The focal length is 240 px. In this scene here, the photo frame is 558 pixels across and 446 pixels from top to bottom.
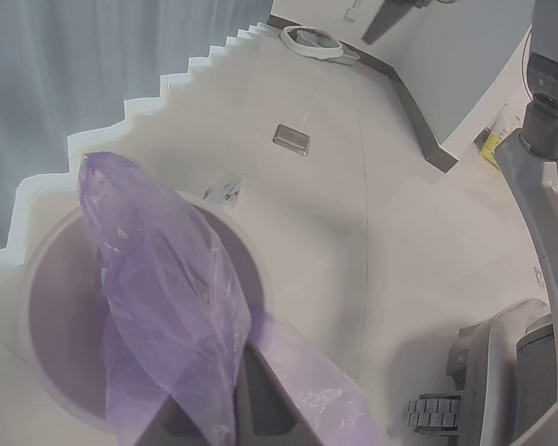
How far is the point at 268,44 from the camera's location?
123.0 cm

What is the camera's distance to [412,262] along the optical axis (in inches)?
26.59

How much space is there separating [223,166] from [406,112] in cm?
127.3

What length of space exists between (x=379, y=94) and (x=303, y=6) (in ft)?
2.671

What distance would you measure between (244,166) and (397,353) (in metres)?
0.593

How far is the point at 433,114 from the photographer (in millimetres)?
1104

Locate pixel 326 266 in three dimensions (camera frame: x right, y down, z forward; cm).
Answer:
(10.8, 9.8, 55.8)

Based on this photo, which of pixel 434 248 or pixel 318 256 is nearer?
pixel 318 256

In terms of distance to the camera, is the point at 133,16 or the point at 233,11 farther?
the point at 233,11

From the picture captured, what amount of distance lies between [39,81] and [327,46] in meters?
1.595

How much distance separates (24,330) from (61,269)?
76 mm

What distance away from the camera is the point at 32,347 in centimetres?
11.3

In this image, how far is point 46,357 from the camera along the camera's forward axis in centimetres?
12.4

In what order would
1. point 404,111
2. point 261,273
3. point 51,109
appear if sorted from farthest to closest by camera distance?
point 404,111 → point 51,109 → point 261,273

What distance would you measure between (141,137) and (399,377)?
2.855ft

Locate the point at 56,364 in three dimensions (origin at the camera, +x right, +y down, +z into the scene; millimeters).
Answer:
(-178, 125, 132)

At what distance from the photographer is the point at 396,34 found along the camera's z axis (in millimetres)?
1427

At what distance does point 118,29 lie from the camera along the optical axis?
0.353 m

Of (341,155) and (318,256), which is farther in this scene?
(341,155)

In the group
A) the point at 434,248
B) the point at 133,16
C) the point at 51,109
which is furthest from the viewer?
the point at 434,248

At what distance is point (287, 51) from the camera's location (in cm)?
125.6

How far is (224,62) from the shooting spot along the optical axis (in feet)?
3.082

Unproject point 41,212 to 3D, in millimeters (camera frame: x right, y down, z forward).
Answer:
(-495, -19, 359)
